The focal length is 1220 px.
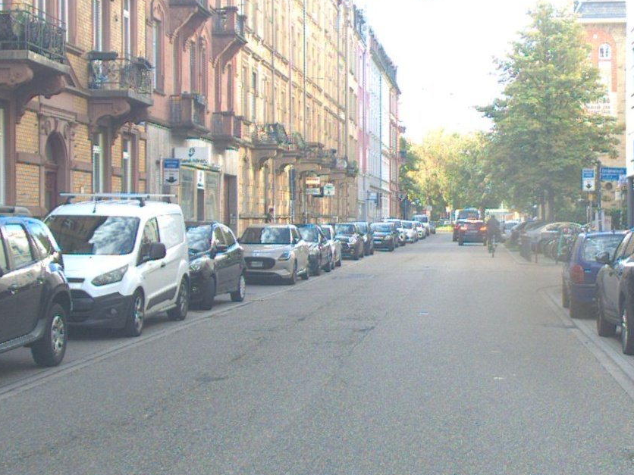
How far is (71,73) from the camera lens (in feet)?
92.5

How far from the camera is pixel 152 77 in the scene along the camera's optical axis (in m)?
32.0

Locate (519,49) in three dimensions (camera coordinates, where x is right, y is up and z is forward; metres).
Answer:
(10.69, 9.45, 63.93)

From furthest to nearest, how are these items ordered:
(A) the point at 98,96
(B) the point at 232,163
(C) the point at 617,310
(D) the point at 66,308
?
(B) the point at 232,163 > (A) the point at 98,96 > (C) the point at 617,310 > (D) the point at 66,308

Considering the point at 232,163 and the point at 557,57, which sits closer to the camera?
the point at 232,163

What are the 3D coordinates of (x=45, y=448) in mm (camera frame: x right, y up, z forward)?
(-1871, -1391, 8622)

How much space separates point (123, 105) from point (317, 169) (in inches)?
1438

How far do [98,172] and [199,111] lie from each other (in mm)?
8164

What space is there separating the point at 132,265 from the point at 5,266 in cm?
504

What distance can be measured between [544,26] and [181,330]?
163 feet

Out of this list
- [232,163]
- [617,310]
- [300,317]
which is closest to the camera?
[617,310]

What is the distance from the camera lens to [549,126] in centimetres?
6380

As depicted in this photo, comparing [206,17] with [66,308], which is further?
[206,17]

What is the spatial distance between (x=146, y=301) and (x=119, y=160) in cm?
1562

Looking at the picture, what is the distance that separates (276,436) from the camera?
8.71 m

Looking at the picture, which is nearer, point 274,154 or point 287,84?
point 274,154

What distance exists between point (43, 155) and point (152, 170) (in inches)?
341

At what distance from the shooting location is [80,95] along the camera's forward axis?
96.1 ft

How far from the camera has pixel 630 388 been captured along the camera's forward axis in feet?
37.9

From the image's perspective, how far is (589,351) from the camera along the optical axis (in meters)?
14.6

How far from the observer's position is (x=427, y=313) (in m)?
20.2

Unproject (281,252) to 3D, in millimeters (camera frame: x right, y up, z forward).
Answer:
(-876, -364, 31034)

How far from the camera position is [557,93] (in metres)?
62.8
